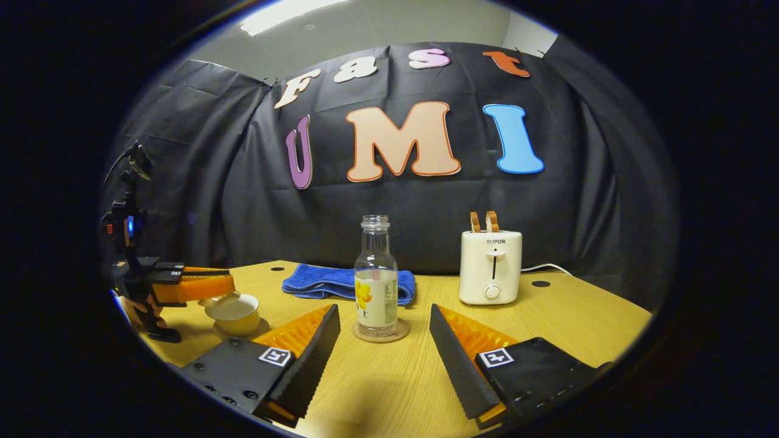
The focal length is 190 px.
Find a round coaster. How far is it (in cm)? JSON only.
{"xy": [404, 327], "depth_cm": 27.3}
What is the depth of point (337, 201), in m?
0.662
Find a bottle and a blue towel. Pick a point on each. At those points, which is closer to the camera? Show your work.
Bottle: at (374, 265), depth ≈ 24.1 cm
Blue towel: at (314, 281), depth ≈ 39.8 cm
Depths: 24.1 < 39.8
Closer: bottle
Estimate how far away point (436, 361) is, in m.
0.179
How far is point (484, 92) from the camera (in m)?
0.488
